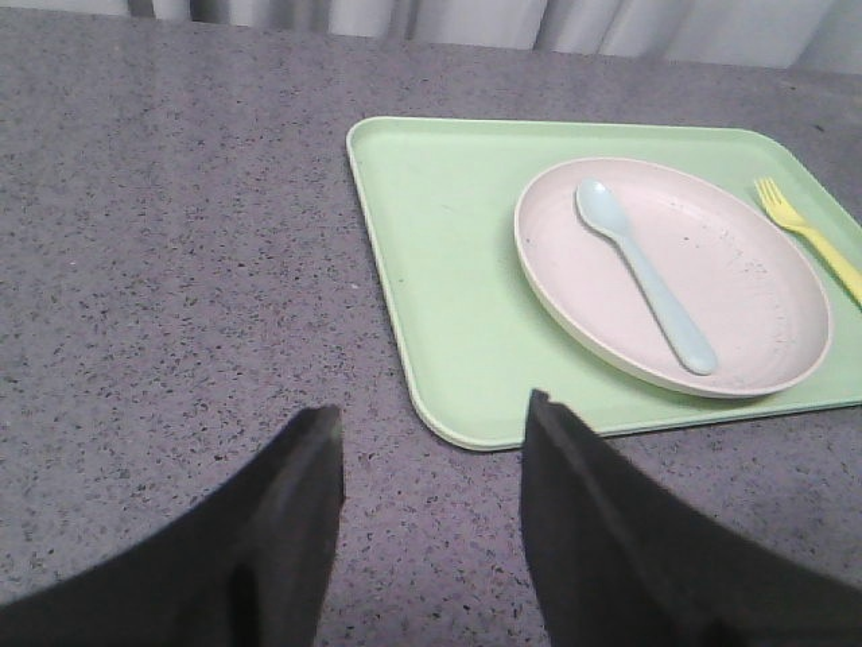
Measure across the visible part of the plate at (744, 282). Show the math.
True size ≈ 19.5 cm
Opposite edges: (518, 202), (824, 355)
Size in pixels = √((824 − 518)² + (355 − 202)²) = 342 px
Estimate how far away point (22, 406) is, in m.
0.29
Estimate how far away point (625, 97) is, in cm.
60.2
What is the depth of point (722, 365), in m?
0.38
